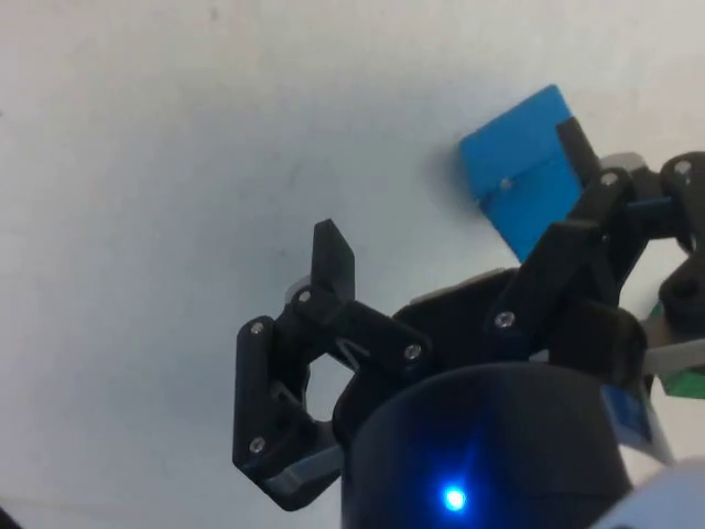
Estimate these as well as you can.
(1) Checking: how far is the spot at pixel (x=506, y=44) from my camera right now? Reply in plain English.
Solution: The range from the camera to the spot at pixel (x=506, y=44) is 29.2 cm.
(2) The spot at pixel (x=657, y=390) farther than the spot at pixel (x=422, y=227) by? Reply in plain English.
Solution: Measured from the camera, the spot at pixel (x=657, y=390) sits behind the spot at pixel (x=422, y=227) by 9.2 cm.
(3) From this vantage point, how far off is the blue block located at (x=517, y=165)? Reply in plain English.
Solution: The distance between the lens and the blue block located at (x=517, y=165) is 28.2 cm.
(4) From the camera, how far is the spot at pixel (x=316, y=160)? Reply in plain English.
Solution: Along the camera's viewing axis, the spot at pixel (x=316, y=160) is 32.7 cm out.
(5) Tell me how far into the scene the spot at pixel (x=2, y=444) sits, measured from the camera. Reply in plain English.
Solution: In camera coordinates, the spot at pixel (x=2, y=444) has a depth of 46.9 cm.
